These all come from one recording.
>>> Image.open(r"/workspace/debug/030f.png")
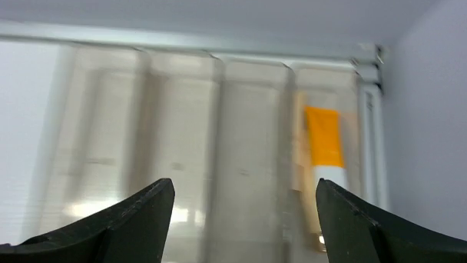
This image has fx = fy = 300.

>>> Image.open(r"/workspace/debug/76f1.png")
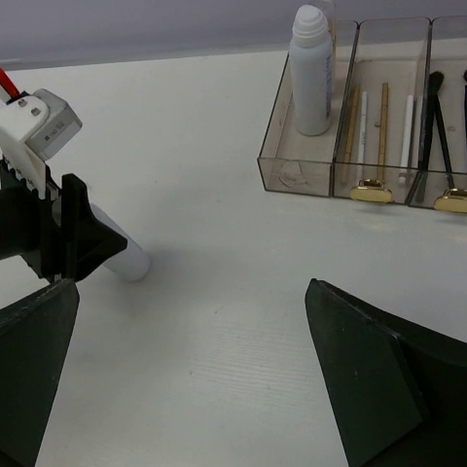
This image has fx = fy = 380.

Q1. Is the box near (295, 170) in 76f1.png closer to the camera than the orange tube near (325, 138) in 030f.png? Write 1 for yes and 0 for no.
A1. 0

